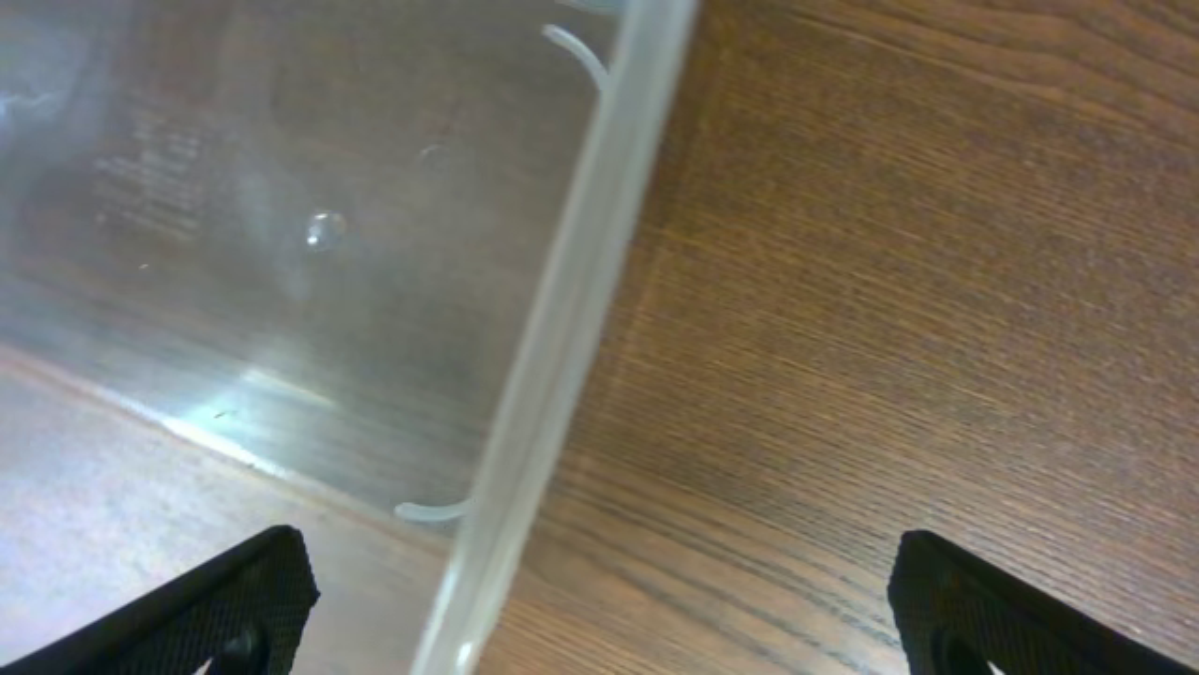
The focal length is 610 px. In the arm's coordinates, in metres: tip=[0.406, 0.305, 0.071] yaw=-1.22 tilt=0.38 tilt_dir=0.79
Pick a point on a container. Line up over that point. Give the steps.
Container: at (323, 180)
Spot straight below the gripper: (641, 435)
Gap right in the image ≈ -0.096 m
Gap up in the image ≈ 0.072 m
Image right, in the arm's axes = (cos(yaw), sin(yaw)) = (cos(-1.22), sin(-1.22)) = (0.344, -0.939)
Image up, in the arm's axes = (-sin(yaw), cos(yaw)) = (0.939, 0.344)
Move = gap right × image right + gap up × image up = -0.096 × (0.344, -0.939) + 0.072 × (0.939, 0.344) = (0.035, 0.115) m
Goal = tip + move = (0.406, 0.305) + (0.035, 0.115) = (0.441, 0.420) m
Length of the move = √(0.035² + 0.115²) = 0.120 m
Lined up before moving (within 0.02 m)? 0.120 ≥ 0.02, so no
